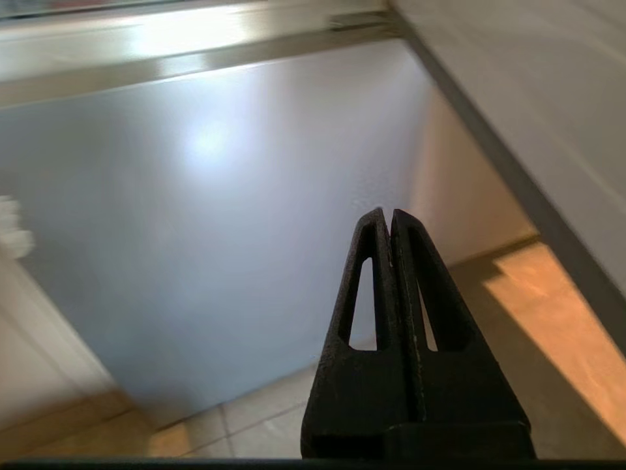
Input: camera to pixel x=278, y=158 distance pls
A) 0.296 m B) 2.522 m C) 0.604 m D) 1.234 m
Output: C) 0.604 m
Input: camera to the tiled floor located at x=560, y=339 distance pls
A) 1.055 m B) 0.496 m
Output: A) 1.055 m
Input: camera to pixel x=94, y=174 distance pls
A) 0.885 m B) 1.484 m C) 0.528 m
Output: C) 0.528 m
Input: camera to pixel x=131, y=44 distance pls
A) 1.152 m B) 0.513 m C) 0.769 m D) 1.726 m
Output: B) 0.513 m
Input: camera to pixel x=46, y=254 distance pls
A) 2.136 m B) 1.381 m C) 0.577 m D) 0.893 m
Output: C) 0.577 m
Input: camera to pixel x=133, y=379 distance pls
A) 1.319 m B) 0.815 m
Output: B) 0.815 m
